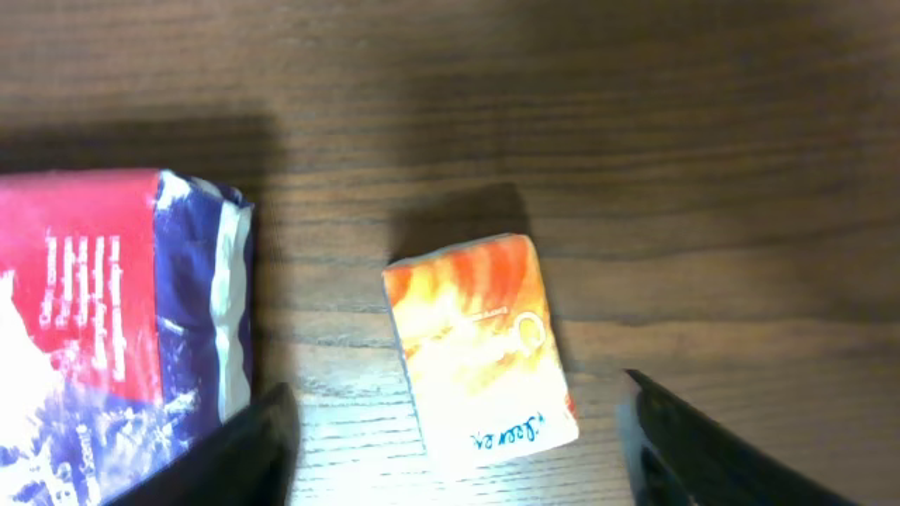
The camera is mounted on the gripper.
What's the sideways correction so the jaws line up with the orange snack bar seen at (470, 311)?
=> 0.007 m to the right
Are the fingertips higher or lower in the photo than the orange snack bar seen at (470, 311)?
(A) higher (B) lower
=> (B)
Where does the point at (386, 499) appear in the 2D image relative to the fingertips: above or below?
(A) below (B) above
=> (A)
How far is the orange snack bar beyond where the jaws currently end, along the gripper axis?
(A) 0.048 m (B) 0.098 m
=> (A)
